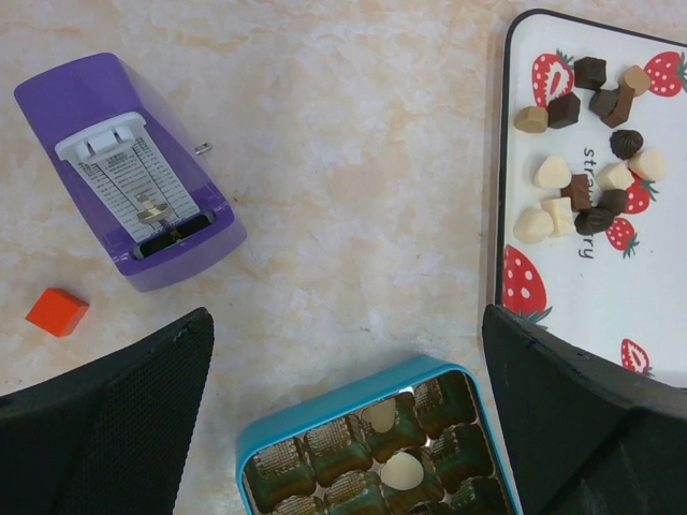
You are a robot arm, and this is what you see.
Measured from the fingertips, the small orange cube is 0.26 m away.
